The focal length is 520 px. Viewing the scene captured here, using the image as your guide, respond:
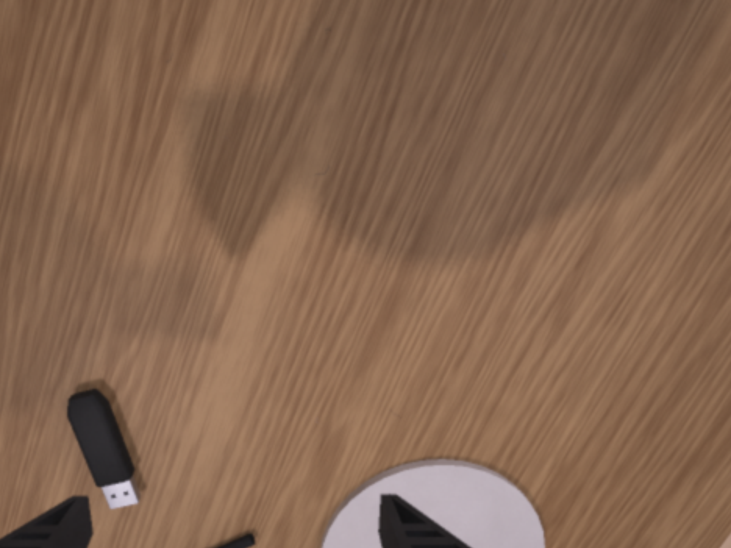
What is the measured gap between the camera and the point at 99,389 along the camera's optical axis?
0.183m

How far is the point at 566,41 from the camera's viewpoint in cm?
18.5

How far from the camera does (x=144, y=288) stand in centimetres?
17.8

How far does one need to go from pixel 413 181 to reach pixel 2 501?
0.206m

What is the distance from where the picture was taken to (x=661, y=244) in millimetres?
209

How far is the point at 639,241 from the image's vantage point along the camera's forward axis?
207mm

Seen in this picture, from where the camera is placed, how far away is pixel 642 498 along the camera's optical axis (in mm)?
236

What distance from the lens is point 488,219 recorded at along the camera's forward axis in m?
0.195

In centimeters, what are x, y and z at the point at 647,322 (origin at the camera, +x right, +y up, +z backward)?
(10.3, -1.9, -21.6)

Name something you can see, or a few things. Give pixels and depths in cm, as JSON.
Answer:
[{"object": "USB stick", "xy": [103, 447], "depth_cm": 17.9}, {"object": "coaster", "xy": [449, 501], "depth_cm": 21.6}]

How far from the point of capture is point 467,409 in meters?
0.212

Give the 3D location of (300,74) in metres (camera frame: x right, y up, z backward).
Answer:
(-0.023, 0.064, -0.172)
